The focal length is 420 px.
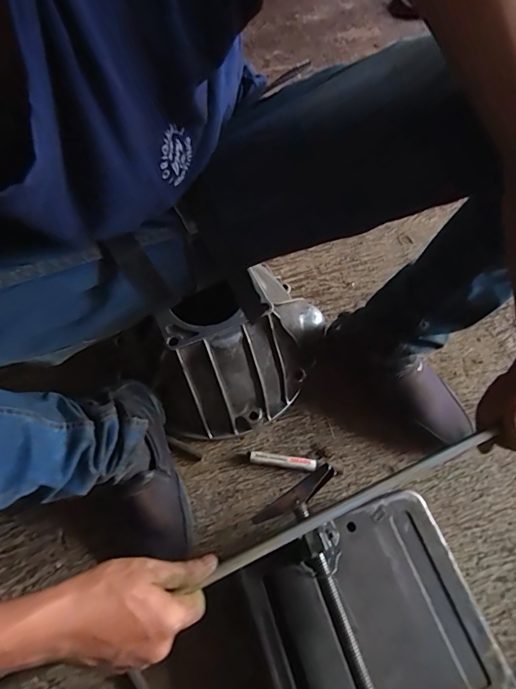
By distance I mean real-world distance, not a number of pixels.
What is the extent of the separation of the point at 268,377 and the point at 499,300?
30.6cm

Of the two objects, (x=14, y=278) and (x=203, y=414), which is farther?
(x=203, y=414)

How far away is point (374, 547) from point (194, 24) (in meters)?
0.547

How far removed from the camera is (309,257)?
83.4cm

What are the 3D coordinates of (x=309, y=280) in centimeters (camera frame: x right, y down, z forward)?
(9.8, -12.1, 80.6)

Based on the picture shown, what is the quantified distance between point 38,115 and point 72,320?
0.216 m

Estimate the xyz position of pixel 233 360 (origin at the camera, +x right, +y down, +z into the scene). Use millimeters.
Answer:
(-33, 21, 572)

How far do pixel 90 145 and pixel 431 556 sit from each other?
22.15 inches

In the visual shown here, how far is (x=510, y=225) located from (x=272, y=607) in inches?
18.51

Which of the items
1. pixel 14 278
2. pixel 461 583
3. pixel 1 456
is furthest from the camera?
pixel 461 583

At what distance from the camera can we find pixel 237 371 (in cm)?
57.7

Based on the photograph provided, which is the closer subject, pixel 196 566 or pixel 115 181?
pixel 115 181

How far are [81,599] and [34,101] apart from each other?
1.053 ft

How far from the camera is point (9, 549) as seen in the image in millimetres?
579

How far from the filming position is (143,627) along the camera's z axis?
0.318 meters

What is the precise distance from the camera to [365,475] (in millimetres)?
637

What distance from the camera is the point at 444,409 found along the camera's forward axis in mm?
622

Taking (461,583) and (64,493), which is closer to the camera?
(64,493)

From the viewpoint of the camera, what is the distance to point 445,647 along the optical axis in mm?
477

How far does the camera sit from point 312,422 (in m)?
0.674

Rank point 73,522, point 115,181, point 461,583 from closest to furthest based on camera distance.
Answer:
point 115,181 → point 461,583 → point 73,522

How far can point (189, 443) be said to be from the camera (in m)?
0.652

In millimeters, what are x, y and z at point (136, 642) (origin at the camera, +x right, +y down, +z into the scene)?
(-91, 223, 318)
